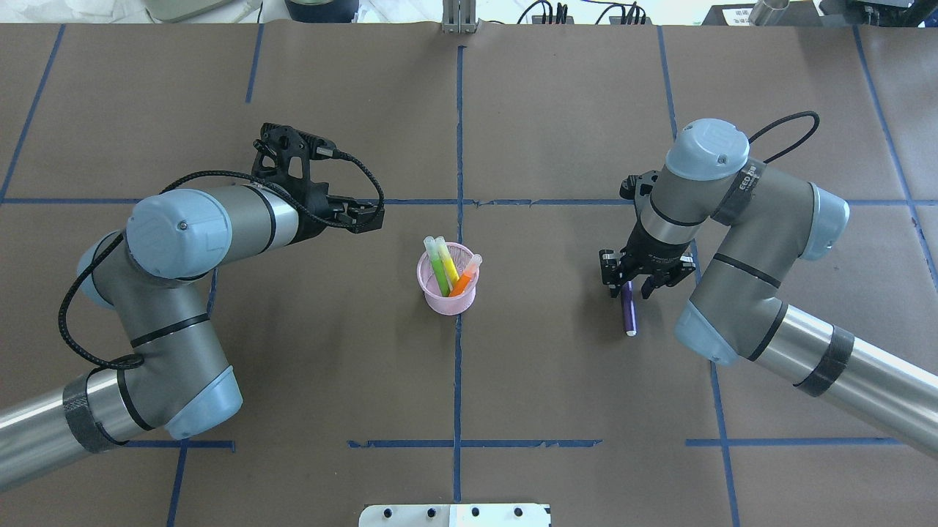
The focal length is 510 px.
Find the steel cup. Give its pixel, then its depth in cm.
(765, 12), 107.4 cm
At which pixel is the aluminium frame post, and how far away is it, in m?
(459, 16), 0.994 m
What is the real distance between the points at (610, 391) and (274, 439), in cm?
50.9
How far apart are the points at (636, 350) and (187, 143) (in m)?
0.864
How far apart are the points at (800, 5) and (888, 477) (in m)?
0.957
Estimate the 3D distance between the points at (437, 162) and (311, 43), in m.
0.376
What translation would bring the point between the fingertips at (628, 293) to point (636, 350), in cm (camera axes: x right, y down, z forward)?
0.6, 8.9, -2.2
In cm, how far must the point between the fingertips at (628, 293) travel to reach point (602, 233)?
11.5
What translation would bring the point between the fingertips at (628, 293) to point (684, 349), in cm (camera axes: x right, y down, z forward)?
8.3, 8.8, -2.1
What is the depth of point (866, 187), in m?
0.915
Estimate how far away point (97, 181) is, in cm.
90.2
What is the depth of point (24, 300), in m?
0.823
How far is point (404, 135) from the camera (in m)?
0.944
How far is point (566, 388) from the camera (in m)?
0.785
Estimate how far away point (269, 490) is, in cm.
73.2
